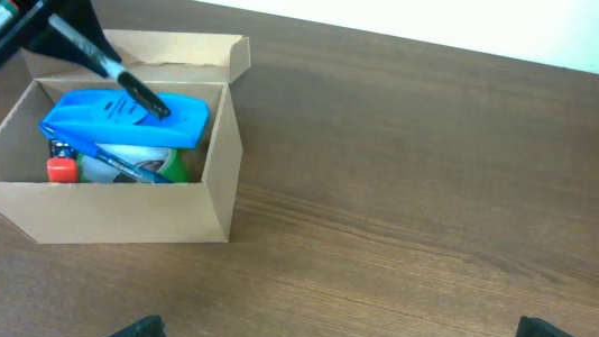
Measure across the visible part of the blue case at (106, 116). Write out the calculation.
Actual size ≈ 14.4 cm
Edges: (50, 113), (206, 122)
Size in the image = sqrt((206 - 50)^2 + (122 - 113)^2) = 156 px
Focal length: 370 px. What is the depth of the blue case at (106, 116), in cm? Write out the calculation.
Distance = focal length * actual size / size in the image = 370 * 14.4 / 156 = 34.2 cm
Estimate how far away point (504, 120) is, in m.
0.528
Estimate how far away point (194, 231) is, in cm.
35.9
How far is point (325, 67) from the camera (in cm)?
57.4
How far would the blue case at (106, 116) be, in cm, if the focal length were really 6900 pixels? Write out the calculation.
Distance = focal length * actual size / size in the image = 6900 * 14.4 / 156 = 636.9 cm
